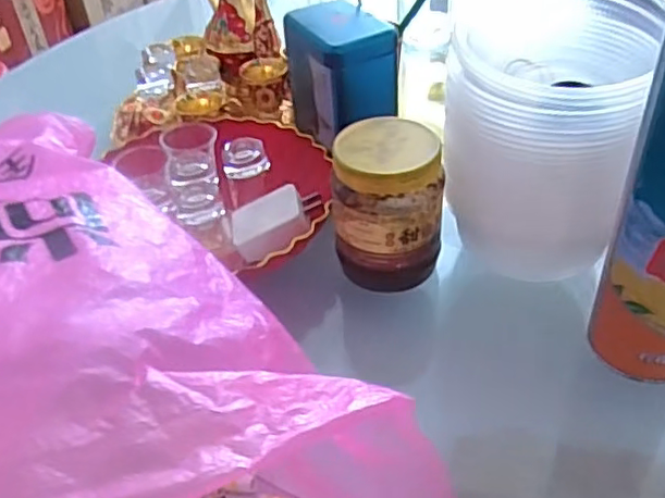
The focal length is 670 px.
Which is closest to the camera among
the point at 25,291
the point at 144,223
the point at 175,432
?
the point at 175,432

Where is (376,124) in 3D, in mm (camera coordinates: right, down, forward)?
(30, -85, 459)

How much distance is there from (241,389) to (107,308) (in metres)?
0.06

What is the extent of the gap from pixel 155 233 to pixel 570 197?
0.25 m

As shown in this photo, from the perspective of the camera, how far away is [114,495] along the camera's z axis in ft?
0.64

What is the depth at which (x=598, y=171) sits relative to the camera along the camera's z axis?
39.5 cm

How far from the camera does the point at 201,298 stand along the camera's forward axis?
0.30 metres

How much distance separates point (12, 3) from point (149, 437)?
1806 millimetres

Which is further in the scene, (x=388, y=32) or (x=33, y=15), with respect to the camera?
(x=33, y=15)

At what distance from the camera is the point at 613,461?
38.6cm

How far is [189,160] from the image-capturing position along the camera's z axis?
20.46 inches

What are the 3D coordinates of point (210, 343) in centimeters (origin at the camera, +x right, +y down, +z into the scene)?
(-4.7, 3.7, 26.1)

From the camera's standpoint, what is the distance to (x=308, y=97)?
1.783 feet

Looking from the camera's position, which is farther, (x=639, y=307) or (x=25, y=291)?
(x=639, y=307)

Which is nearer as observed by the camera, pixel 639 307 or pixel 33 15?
pixel 639 307

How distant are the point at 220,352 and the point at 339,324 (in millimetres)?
280

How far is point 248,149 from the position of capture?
508mm

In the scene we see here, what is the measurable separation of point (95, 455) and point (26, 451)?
0.063ft

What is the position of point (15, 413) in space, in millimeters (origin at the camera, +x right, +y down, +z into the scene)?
(-99, 51, 210)

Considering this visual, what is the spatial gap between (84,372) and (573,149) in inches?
11.87

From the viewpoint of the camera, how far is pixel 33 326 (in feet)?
0.77

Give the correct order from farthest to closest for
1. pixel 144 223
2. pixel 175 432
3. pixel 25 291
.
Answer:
pixel 144 223
pixel 25 291
pixel 175 432

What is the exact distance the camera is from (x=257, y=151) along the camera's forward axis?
1.672ft
